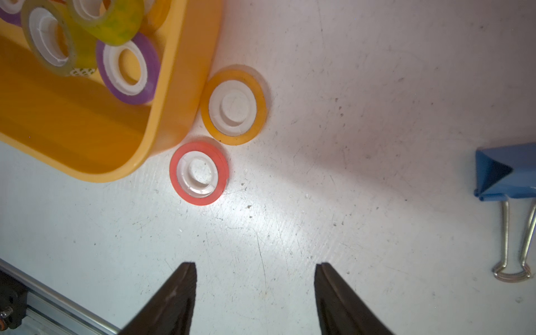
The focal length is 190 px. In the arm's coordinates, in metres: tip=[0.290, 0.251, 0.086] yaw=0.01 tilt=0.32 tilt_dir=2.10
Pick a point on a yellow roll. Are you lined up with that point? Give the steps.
Yellow roll: at (114, 27)
Where the gripper would land: (276, 211)
Offset right in the picture ≈ -0.115 m
Offset up in the picture ≈ 0.133 m
Picture right, in the arm's axes = (cos(yaw), sin(yaw)) = (cos(0.01), sin(0.01)) = (1.000, 0.010)
Picture up, in the arm's axes = (-sin(yaw), cos(yaw)) = (-0.010, 1.000)
Move = offset right × picture right + offset up × picture up = -0.115 × (1.000, 0.010) + 0.133 × (-0.010, 1.000) = (-0.116, 0.132) m
Goal = tip + move = (0.290, 0.251) + (-0.116, 0.132) = (0.174, 0.383) m
Length of the move = √((-0.116)² + 0.132²) = 0.176 m
Lined up (within 0.02 m)? 0.176 ≥ 0.02, so no
